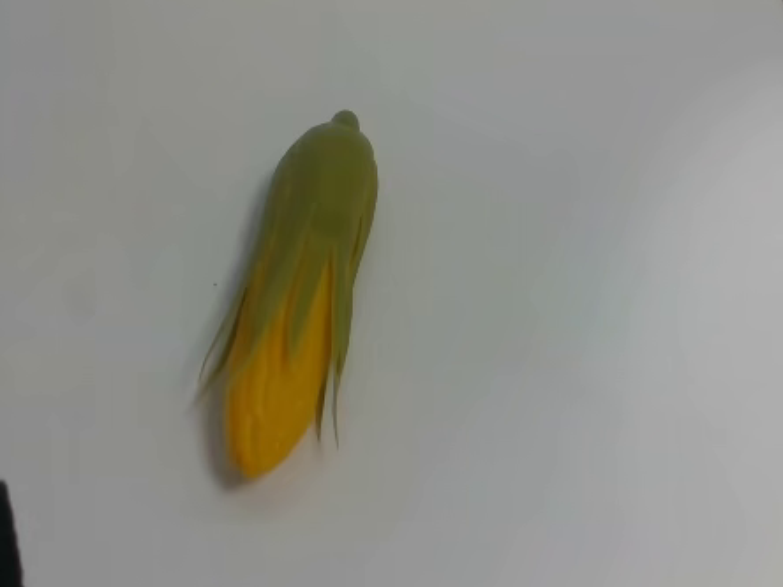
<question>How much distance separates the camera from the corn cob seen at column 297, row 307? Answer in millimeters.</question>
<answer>415 mm</answer>
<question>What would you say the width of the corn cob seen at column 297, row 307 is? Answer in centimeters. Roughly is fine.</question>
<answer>5 cm</answer>
